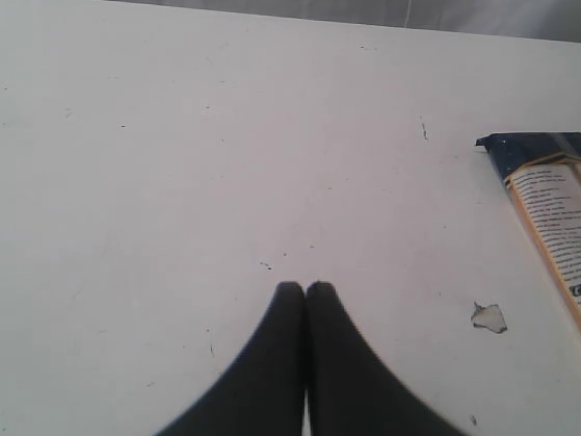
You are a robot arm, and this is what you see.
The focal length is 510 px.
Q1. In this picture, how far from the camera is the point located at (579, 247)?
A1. 336mm

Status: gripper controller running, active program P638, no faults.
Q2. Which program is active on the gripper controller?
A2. The active program is P638.

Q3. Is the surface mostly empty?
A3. Yes, it is mostly empty.

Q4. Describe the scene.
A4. A mostly bare white surface with small dark marks fills the view. A printed packet is partly visible on the right, with a small greyish scrap near it. The dark fingers of a gripper reach in from the bottom.

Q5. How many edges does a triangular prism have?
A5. A triangular prism has nine edges.

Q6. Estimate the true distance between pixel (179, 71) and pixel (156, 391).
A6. 373mm

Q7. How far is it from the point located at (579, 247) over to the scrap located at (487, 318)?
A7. 84mm

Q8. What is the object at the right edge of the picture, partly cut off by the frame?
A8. It is a packet with a dark blue end, orange edging and a pale panel of print.

